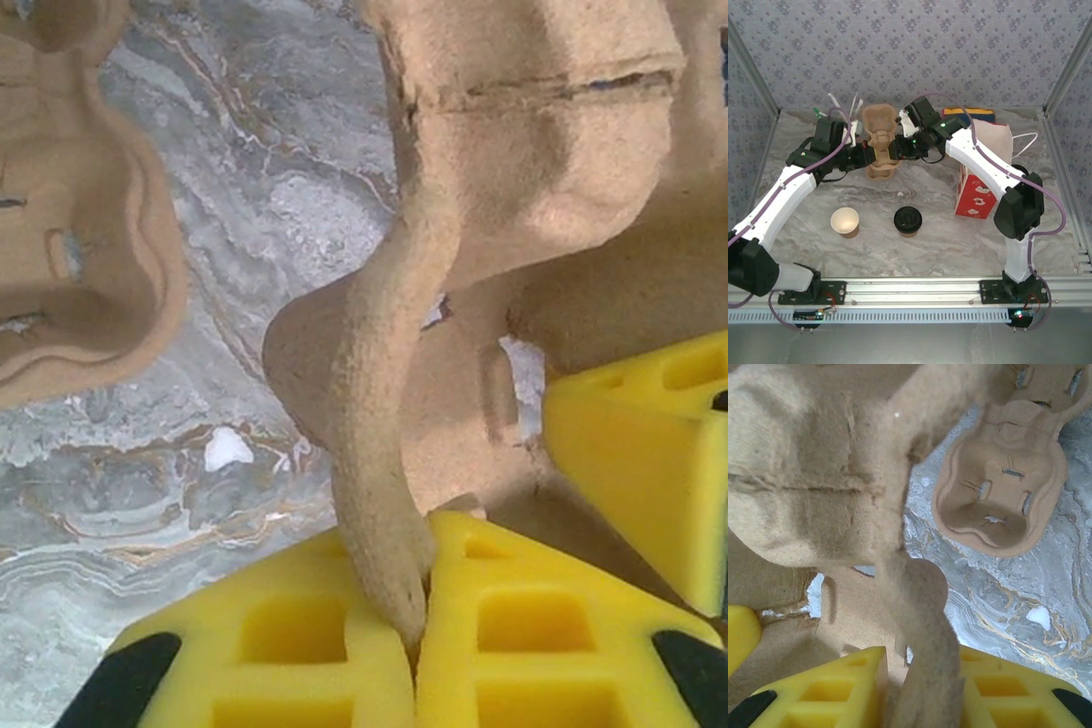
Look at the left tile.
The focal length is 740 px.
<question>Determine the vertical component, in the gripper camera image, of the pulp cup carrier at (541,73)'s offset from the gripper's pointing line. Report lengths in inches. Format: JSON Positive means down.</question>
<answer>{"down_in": -2.3}</answer>
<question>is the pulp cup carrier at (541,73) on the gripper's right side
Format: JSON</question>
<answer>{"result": true}</answer>
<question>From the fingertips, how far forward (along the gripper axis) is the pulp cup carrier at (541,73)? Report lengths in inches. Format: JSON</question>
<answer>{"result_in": 0.5}</answer>
